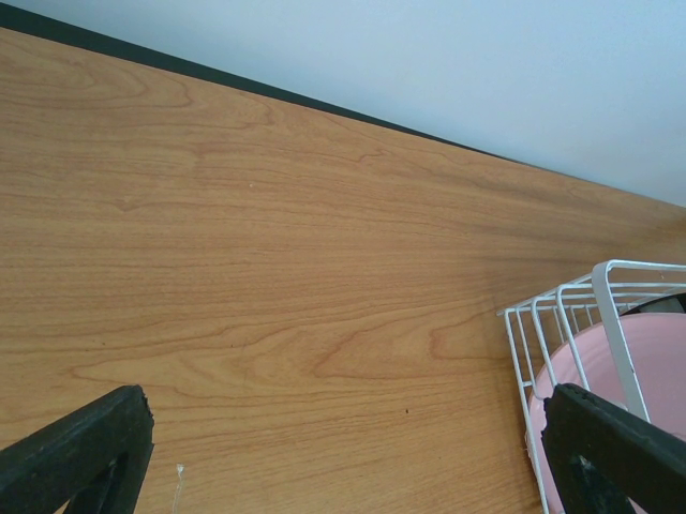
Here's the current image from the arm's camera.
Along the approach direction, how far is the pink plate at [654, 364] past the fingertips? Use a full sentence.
Measured along the approach axis, the fingertips are short of the pink plate at [654, 364] by 167 mm.

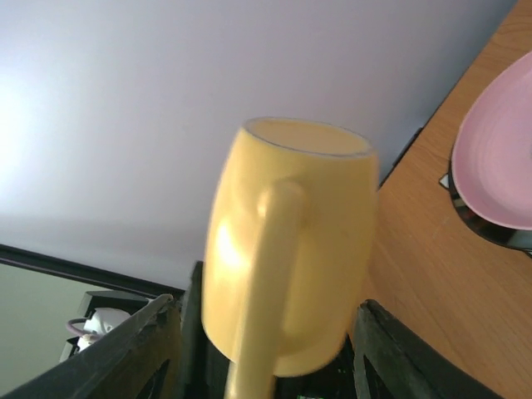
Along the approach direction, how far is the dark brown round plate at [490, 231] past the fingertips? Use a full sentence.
Measured along the approach axis, the fingertips are short of the dark brown round plate at [490, 231] by 214 mm.

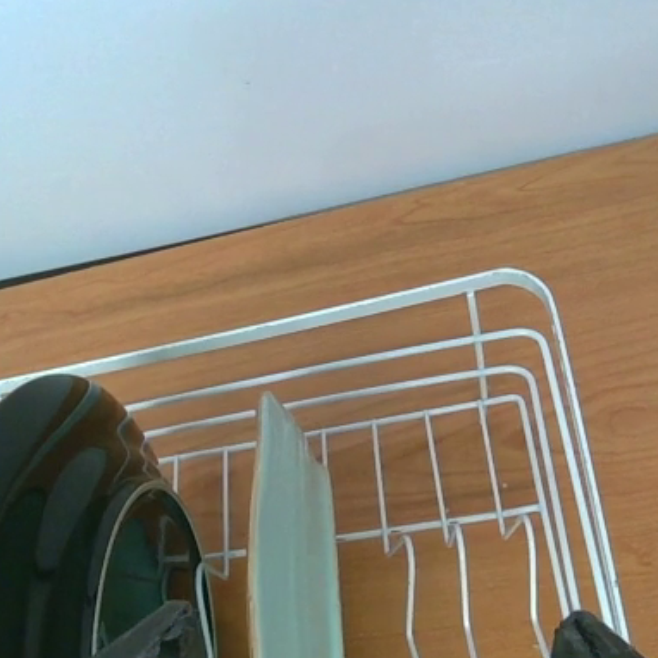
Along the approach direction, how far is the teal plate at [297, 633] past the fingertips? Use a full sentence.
Measured along the approach axis, the fingertips are short of the teal plate at [297, 633] by 67 mm.

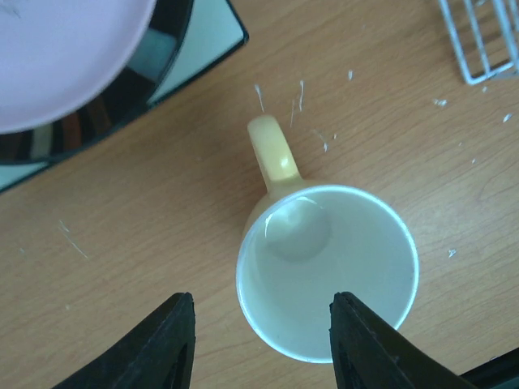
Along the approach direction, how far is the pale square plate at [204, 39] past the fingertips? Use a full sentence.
Measured along the approach axis, the fingertips are short of the pale square plate at [204, 39] by 150 mm.

